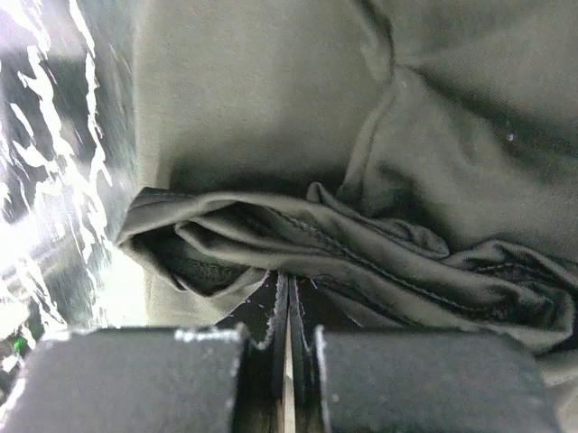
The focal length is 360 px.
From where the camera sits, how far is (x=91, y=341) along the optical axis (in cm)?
3.4

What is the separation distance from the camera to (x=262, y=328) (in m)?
0.079

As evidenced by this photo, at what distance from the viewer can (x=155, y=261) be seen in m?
0.149

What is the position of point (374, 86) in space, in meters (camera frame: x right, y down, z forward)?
(0.024, -0.039, 0.102)

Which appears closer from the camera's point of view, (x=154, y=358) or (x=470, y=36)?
(x=154, y=358)

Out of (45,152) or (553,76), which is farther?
(45,152)

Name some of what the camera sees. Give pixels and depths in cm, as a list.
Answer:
- black cloth [298, 244]: 12.4 cm

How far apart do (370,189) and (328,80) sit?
0.036 metres

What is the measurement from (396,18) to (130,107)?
0.105m

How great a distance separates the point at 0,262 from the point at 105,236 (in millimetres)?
133

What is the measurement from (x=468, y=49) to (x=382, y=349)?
0.283 feet

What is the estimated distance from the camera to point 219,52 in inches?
4.48

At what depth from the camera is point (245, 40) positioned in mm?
108

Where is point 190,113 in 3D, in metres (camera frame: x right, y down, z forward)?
(-0.037, -0.039, 0.127)

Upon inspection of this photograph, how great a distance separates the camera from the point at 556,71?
0.274ft

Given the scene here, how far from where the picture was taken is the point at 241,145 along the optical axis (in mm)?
125

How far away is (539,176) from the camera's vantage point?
94 millimetres
